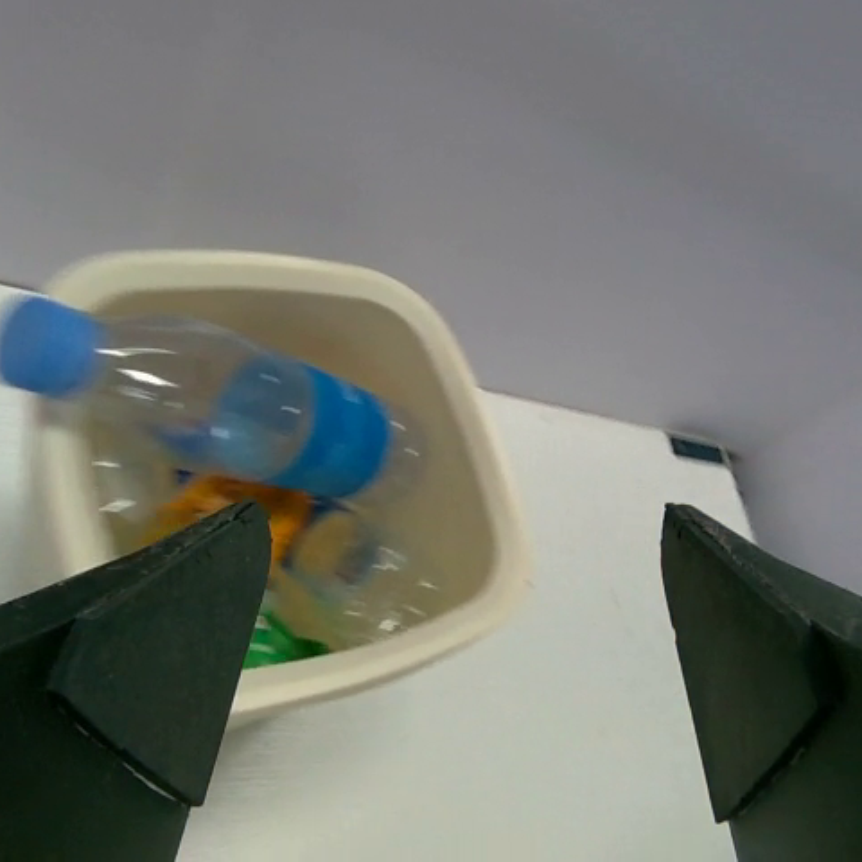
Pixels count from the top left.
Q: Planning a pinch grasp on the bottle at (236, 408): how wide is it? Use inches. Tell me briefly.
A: The bottle at (236, 408) is roughly 2.6 inches across.
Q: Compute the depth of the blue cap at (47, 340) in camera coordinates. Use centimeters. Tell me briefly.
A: The range from the camera to the blue cap at (47, 340) is 23.3 centimeters.
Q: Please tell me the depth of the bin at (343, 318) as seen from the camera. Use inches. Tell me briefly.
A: The bin at (343, 318) sits 15.0 inches from the camera.
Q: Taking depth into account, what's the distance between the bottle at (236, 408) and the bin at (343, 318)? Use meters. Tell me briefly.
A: Measured in 3D, the distance from the bottle at (236, 408) to the bin at (343, 318) is 0.088 meters.
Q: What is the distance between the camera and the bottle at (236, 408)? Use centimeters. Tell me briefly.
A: From the lens, the bottle at (236, 408) is about 32.0 centimeters away.
